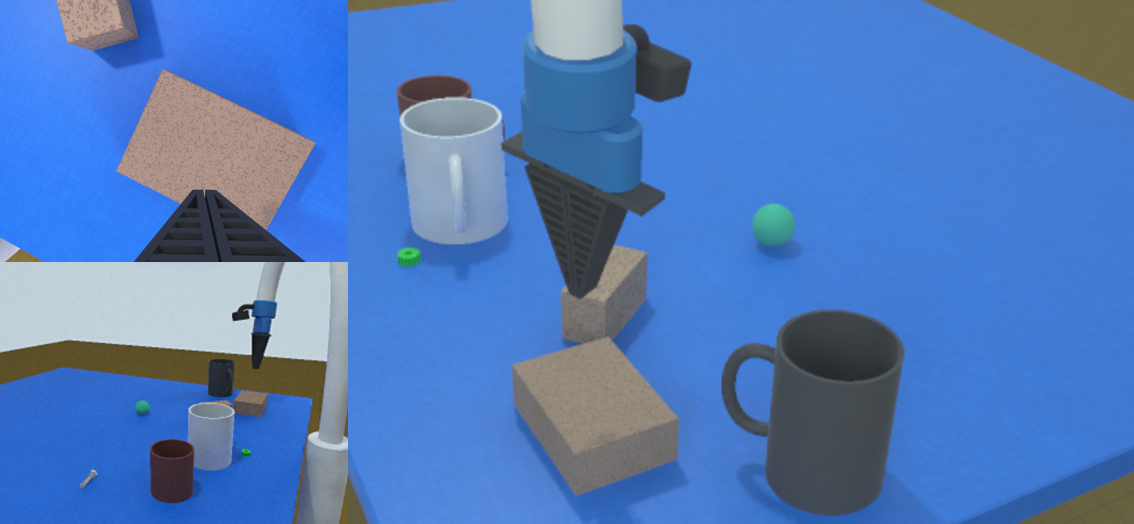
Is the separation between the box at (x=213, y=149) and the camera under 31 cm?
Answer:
Yep
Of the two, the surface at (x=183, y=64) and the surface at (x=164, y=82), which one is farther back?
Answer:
The surface at (x=183, y=64)
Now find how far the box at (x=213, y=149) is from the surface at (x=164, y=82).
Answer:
About 5.4 cm
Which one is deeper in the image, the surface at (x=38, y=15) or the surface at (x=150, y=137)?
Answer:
The surface at (x=38, y=15)
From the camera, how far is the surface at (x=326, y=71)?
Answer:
About 23.6 cm
